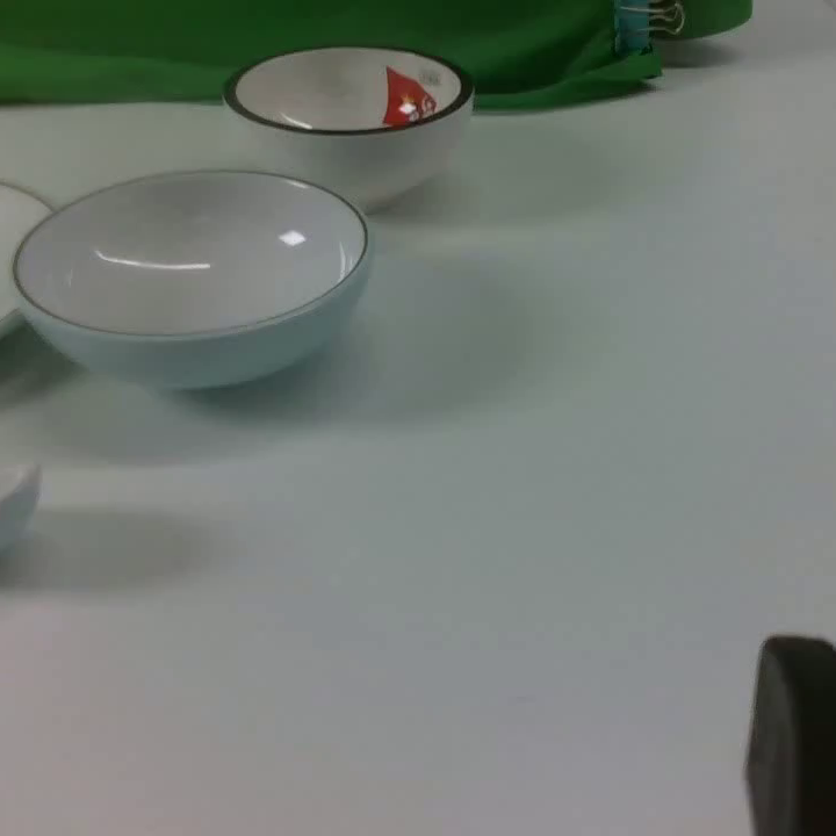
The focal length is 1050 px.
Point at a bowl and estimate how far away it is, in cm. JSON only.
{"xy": [188, 274], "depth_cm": 45.8}
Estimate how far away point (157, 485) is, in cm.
35.3
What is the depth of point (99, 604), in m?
0.312
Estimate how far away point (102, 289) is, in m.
0.440
